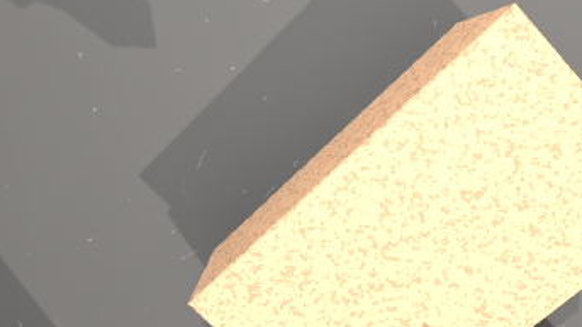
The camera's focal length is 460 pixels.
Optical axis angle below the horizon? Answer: 79°
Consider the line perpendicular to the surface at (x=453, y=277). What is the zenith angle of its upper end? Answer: 0°
